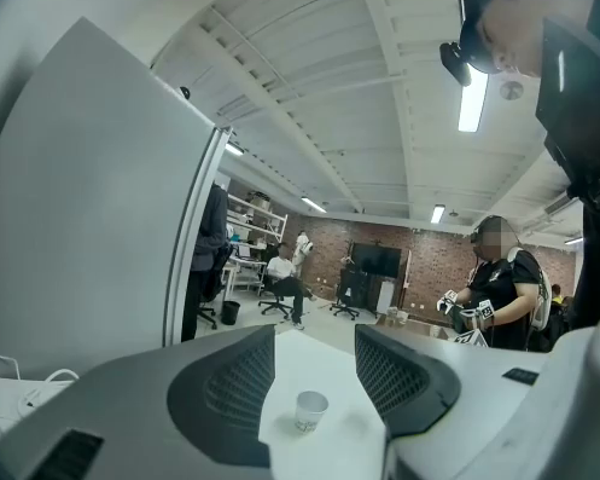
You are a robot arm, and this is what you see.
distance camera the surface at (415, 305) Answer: Roughly 4.17 metres.
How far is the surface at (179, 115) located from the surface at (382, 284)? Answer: Roughly 5.22 metres.
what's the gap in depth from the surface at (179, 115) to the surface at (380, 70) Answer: Roughly 0.84 metres.
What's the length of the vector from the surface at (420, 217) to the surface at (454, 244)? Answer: Roughly 1.20 metres.
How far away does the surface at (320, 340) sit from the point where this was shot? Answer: Roughly 2.53 metres.
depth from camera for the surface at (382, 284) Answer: Roughly 4.66 metres.
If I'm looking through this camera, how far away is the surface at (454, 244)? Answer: Roughly 3.90 metres.
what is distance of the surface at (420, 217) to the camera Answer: Roughly 4.42 metres.
